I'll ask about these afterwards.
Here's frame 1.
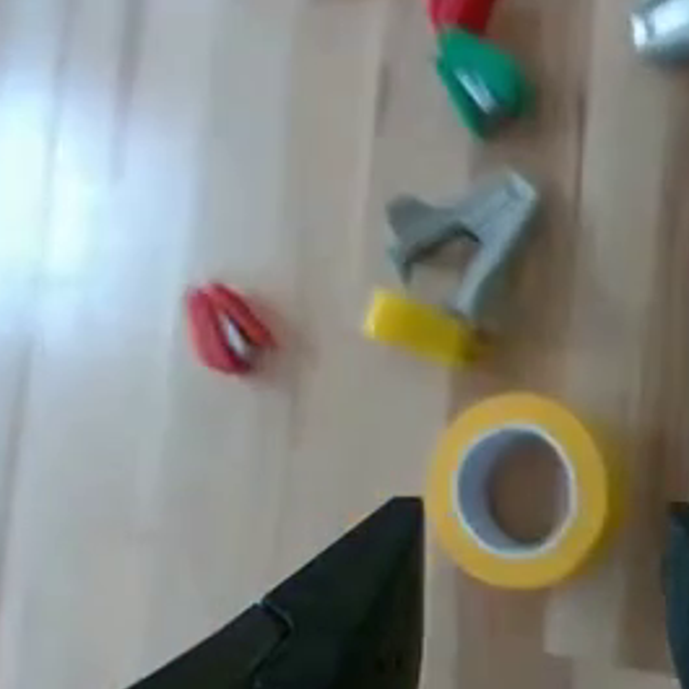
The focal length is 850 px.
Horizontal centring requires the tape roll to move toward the left.
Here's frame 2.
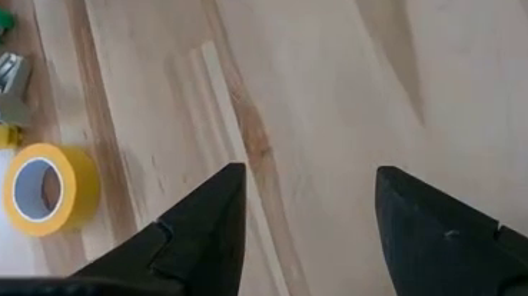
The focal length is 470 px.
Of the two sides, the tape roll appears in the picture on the left.
